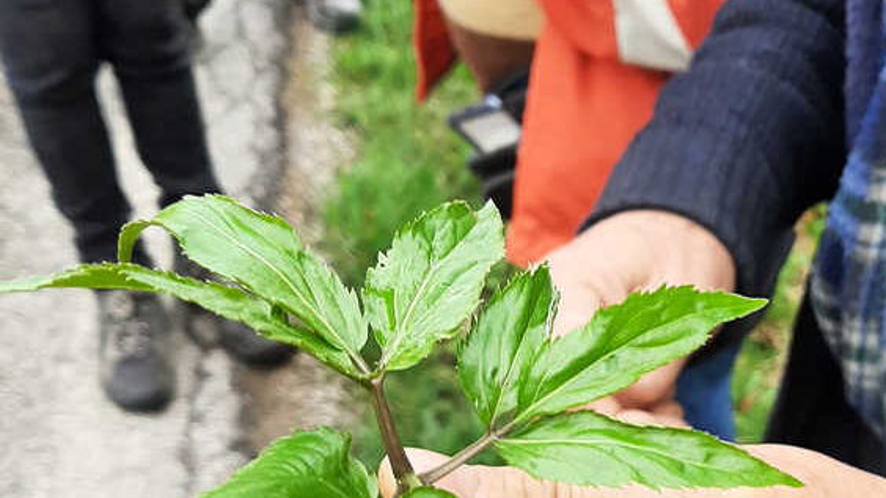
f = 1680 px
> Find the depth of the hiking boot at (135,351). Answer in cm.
The camera is 236cm from the hiking boot at (135,351).
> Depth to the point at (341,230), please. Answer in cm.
Estimated at 277cm.
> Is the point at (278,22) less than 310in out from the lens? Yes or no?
Yes.
